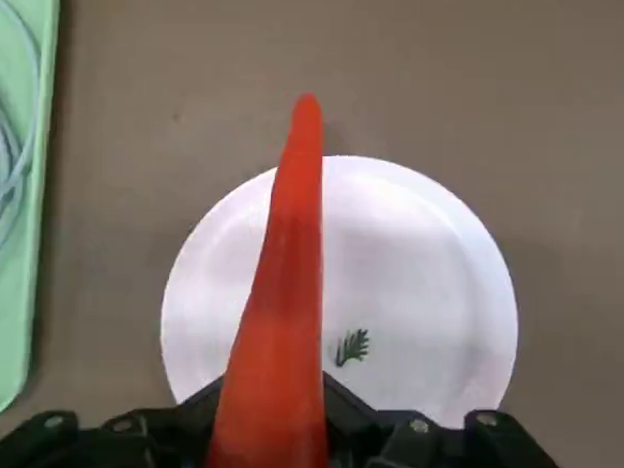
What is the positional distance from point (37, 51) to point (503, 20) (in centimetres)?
24.6

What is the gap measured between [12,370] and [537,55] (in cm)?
33.5

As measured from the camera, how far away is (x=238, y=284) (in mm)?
222

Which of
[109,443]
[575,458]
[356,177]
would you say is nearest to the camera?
[109,443]

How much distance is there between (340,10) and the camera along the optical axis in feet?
0.71

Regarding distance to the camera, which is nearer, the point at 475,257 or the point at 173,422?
the point at 173,422

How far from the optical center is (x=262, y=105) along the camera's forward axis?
0.722ft

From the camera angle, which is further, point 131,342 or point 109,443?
point 131,342

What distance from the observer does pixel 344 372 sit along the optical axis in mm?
228

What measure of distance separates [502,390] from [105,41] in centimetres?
27.9

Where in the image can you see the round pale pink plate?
[422,266]

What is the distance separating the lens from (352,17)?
0.22m

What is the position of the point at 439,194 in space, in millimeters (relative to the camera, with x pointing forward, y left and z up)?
(207, -64, 20)

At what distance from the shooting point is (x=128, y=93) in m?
0.22

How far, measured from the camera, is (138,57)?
21.8 centimetres

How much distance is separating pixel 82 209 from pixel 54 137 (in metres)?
0.04

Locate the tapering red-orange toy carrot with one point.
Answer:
(284,297)

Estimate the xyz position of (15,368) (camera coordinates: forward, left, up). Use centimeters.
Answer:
(22.6, 16.5, -7.5)

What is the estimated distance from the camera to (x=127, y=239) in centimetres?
22.6
